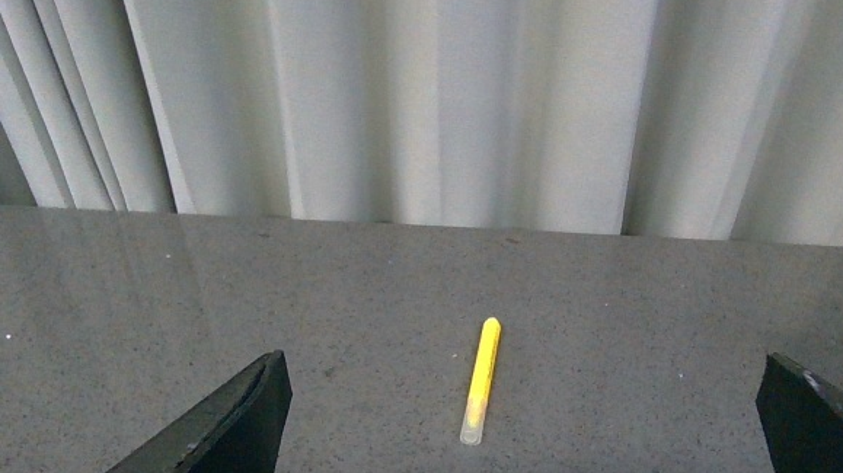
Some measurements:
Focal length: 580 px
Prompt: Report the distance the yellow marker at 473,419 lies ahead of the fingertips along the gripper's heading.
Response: 23.2 centimetres or so.

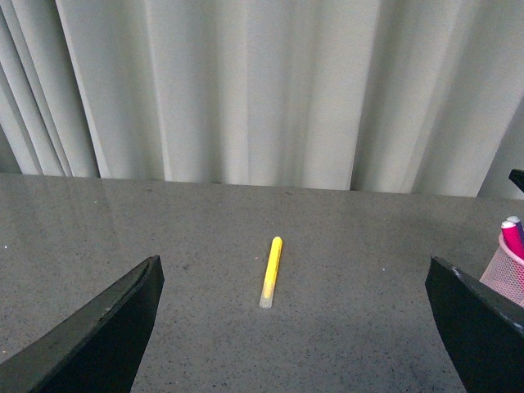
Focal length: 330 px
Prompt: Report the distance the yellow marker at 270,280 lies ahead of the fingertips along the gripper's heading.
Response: 25.4 centimetres or so.

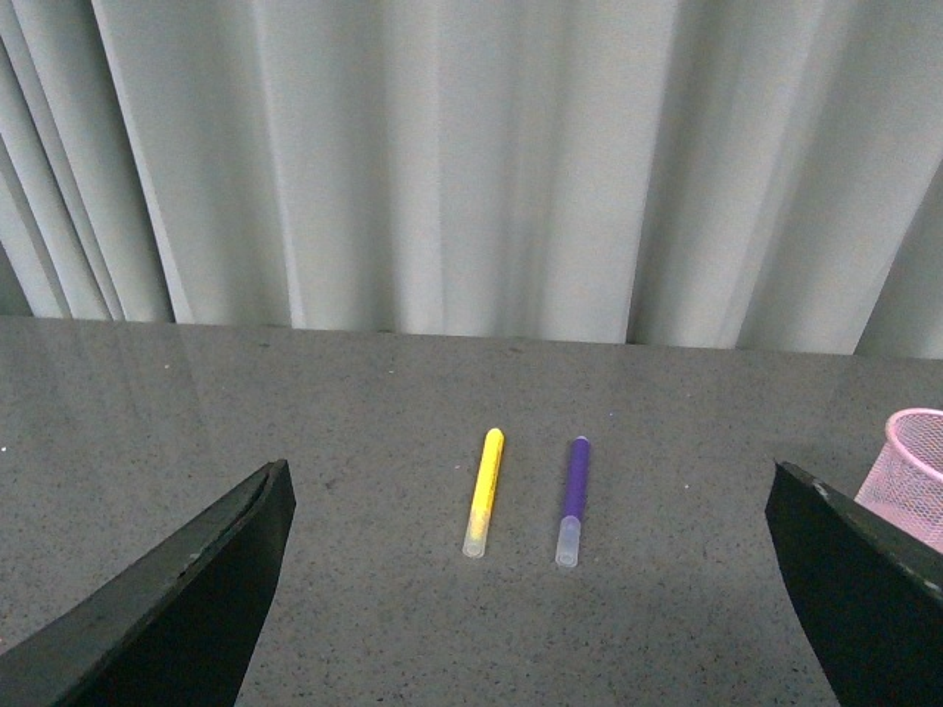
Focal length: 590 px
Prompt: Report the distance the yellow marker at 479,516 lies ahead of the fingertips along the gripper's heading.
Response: 24.3 centimetres or so.

